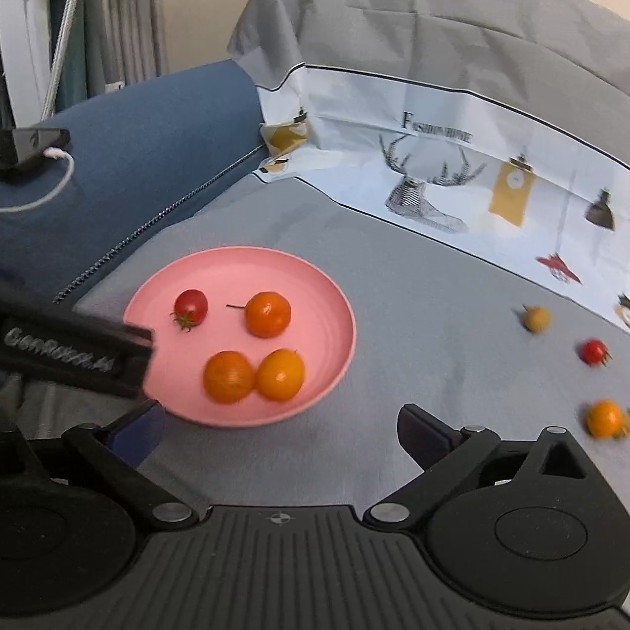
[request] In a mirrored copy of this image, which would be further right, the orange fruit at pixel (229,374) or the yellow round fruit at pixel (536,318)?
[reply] The orange fruit.
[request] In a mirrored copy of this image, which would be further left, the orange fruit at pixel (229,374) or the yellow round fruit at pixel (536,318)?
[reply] The yellow round fruit.
